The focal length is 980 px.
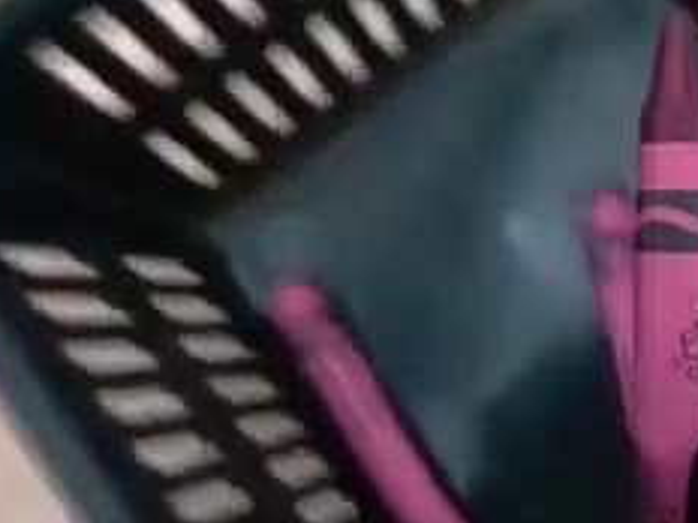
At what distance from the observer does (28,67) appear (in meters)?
0.12

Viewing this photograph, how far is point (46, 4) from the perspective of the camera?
0.392ft

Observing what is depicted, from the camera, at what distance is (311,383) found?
159 mm

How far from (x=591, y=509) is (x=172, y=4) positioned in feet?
0.27

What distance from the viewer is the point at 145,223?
153 millimetres

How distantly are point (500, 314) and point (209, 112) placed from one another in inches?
2.04

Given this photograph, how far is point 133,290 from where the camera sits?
14.4 cm

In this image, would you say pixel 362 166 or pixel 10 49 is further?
pixel 362 166

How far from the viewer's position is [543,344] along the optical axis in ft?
0.49

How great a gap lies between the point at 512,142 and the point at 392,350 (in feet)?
0.13

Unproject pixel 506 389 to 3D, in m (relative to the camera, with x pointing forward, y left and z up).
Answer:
(0.150, -0.025, -0.020)

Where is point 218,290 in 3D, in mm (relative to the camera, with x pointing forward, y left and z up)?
(160, 19, -5)

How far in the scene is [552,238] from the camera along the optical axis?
152mm

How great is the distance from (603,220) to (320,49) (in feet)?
0.16

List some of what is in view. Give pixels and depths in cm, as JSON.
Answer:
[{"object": "magenta crayon", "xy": [663, 371], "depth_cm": 9.9}]

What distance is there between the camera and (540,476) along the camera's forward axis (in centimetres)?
14.7

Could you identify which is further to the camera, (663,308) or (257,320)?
(257,320)

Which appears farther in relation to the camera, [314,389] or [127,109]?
[314,389]
